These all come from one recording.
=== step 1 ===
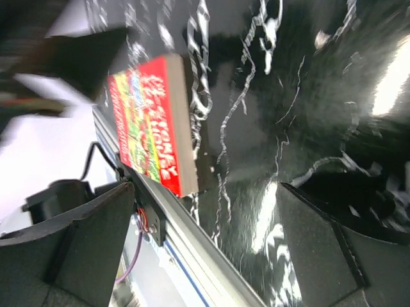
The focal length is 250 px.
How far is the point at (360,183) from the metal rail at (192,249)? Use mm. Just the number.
229
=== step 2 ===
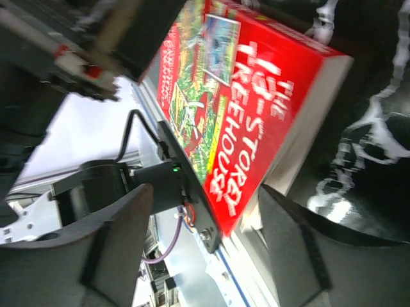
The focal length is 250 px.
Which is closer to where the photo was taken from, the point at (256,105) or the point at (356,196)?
point at (356,196)
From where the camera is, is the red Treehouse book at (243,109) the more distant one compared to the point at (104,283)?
Yes.
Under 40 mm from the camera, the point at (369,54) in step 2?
No.
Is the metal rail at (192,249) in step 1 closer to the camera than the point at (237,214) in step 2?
No.
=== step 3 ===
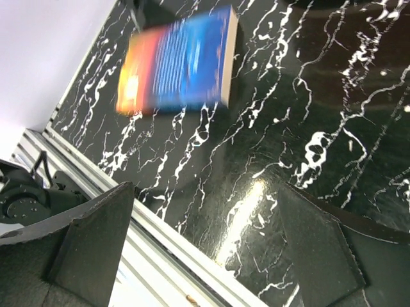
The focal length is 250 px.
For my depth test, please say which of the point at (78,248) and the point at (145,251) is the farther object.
point at (145,251)
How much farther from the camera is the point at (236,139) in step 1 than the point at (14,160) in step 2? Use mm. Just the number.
49
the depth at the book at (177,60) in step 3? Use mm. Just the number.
382
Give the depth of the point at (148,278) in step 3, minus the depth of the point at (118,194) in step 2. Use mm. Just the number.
72
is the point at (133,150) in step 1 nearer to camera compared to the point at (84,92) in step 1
No.
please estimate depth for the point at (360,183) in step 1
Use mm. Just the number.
114
